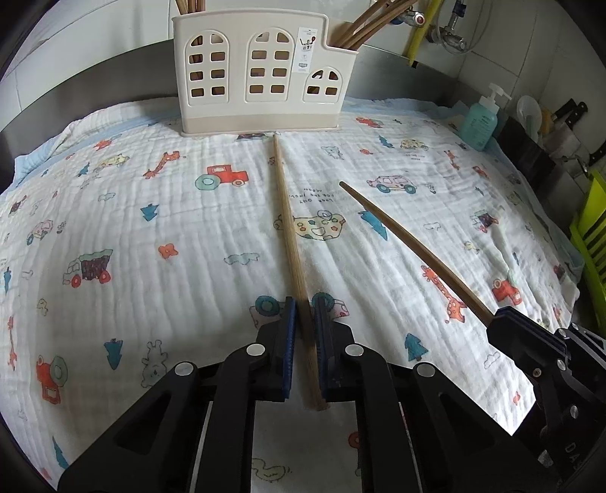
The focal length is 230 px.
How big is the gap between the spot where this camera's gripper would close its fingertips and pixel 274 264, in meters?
0.03

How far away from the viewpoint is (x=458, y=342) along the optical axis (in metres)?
0.12

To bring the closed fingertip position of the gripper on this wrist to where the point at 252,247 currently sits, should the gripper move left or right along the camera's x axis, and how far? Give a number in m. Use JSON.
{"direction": "left", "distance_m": 0.034}

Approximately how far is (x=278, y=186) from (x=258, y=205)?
25mm

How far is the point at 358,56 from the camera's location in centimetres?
30.6

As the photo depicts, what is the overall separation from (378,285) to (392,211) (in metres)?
0.08

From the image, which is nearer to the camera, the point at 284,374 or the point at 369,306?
the point at 284,374

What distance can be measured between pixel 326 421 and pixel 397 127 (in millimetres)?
374

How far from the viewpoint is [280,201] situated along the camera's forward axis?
17.0cm

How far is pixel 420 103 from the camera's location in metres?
0.42

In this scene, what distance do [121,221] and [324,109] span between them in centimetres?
23.5

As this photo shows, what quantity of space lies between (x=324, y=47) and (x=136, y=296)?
26.3 cm

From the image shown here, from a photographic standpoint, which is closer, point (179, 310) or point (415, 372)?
point (415, 372)

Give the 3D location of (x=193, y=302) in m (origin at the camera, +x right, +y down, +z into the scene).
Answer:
(-0.064, 0.033, 0.119)

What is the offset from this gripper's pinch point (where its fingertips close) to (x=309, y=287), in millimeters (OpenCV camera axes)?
(2, -10, 4)

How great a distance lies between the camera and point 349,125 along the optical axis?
0.920 feet

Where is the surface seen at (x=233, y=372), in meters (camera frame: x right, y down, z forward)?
(-0.024, 0.042, 0.066)

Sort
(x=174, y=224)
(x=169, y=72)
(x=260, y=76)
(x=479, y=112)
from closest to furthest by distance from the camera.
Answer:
(x=174, y=224) < (x=260, y=76) < (x=169, y=72) < (x=479, y=112)

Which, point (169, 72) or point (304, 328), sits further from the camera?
point (169, 72)

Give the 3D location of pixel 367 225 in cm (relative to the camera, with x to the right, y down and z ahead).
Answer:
(4.6, -1.5, 17.0)

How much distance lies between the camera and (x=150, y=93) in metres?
0.24

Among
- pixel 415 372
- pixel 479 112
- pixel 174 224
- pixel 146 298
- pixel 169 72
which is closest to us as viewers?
pixel 415 372

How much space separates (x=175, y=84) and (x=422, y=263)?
389 mm

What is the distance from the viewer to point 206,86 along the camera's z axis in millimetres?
178

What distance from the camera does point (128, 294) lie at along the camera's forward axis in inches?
4.39

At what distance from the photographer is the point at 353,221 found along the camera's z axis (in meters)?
0.17

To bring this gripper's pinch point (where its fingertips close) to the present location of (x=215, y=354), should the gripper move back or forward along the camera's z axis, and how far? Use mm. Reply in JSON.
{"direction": "back", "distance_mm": 26}
